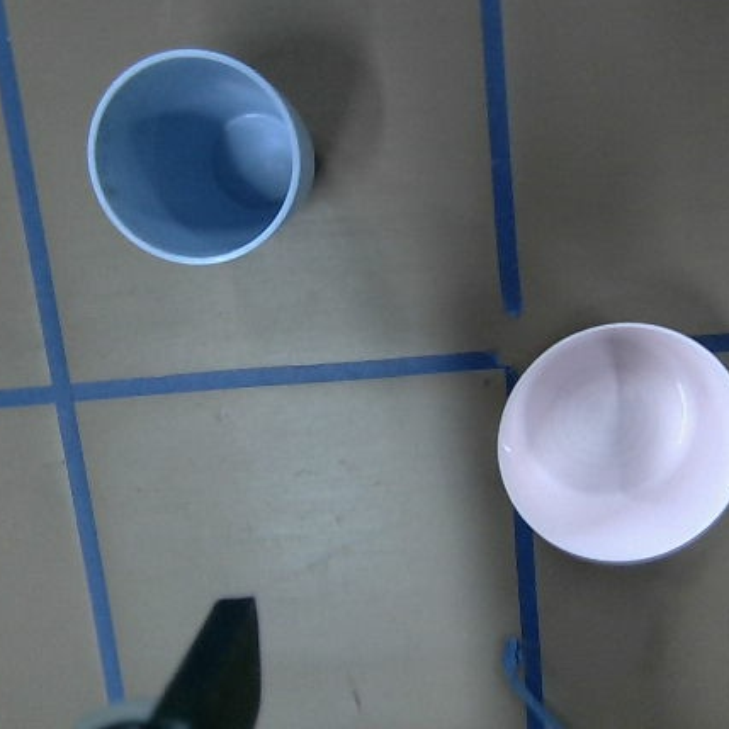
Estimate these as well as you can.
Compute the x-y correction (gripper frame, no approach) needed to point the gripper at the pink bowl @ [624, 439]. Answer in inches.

It's 3.3 inches to the right and 1.2 inches down in the gripper's frame.

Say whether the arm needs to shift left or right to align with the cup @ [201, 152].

Looks like left.

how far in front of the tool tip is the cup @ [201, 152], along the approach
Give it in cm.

Looks like 23.7 centimetres.

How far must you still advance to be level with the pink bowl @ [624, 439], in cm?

Still 25.4 centimetres.

